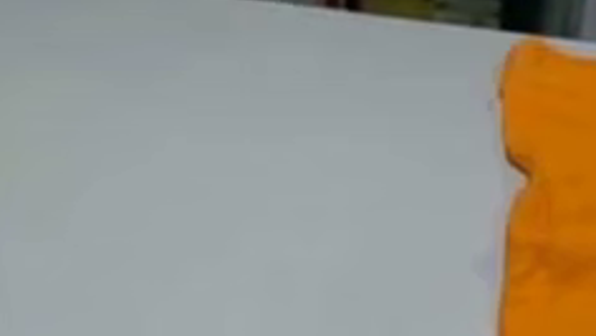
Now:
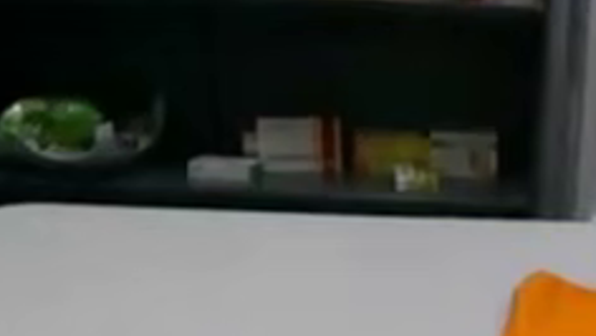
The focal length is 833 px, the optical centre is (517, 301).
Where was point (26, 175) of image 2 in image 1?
out of view
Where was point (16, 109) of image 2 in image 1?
out of view
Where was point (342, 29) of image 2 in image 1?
out of view
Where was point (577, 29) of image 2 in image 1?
out of view
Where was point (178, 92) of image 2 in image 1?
out of view
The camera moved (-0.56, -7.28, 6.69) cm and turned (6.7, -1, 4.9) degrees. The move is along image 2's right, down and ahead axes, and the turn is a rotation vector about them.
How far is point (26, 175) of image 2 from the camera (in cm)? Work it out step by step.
Match in image 1: out of view, so can't triangulate
Depth by eye ≈ 163.8 cm
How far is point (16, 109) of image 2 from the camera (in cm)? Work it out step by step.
Match in image 1: out of view, so can't triangulate
Depth by eye ≈ 161.6 cm
